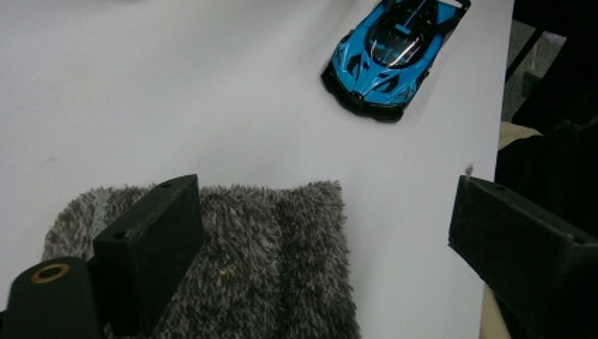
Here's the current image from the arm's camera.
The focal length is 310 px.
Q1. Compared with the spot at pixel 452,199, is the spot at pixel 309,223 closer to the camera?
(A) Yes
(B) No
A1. (A)

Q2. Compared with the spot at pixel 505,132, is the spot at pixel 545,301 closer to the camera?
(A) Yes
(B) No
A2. (A)

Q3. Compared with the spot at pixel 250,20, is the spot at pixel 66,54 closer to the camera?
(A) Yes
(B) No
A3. (A)

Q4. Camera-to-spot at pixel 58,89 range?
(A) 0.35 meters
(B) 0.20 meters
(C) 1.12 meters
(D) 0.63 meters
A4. (B)

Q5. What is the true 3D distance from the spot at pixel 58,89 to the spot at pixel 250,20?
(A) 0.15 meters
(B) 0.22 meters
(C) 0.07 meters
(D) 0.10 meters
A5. (A)

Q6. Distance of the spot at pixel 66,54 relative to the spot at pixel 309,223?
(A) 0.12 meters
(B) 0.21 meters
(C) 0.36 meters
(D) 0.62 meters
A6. (B)

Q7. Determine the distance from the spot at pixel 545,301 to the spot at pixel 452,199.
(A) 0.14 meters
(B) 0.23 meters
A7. (A)

